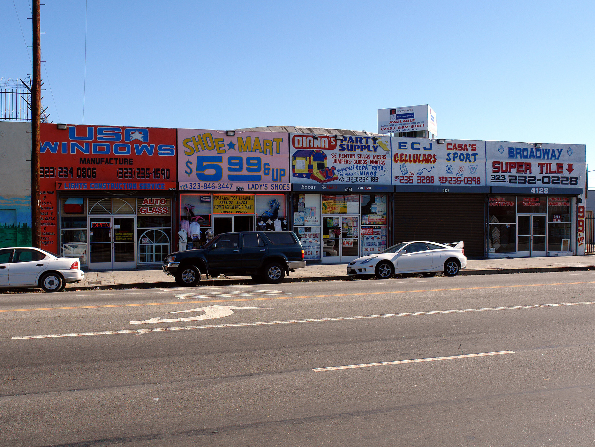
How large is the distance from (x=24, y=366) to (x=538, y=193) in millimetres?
24021

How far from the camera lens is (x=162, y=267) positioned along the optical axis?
18577 millimetres

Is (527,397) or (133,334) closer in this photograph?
(527,397)

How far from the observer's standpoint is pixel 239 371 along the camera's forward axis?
5909 millimetres

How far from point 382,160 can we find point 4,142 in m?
15.2

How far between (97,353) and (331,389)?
3.28 metres

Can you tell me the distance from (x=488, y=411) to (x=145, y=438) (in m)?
3.12

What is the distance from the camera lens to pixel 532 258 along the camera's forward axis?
23931mm

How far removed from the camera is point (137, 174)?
19.8 metres

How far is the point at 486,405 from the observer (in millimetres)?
4882

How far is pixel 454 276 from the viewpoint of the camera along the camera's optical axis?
1758 centimetres

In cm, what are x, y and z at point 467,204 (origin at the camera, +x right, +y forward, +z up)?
(799, 2357, 90)

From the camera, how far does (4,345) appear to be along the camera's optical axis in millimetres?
7021

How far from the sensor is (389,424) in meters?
4.46

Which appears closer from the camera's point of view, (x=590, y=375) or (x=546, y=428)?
(x=546, y=428)

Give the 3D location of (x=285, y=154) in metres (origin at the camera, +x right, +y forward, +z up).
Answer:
(-0.49, 21.32, 2.93)

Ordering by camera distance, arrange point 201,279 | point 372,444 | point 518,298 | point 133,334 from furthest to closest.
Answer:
1. point 201,279
2. point 518,298
3. point 133,334
4. point 372,444

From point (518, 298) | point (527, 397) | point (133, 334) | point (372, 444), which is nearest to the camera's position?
point (372, 444)

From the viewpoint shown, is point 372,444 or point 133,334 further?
point 133,334

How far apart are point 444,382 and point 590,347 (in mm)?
2864

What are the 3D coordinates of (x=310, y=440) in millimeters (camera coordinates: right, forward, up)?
(104, 4144, -1790)

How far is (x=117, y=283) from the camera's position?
624 inches

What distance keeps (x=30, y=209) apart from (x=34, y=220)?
3.65 m
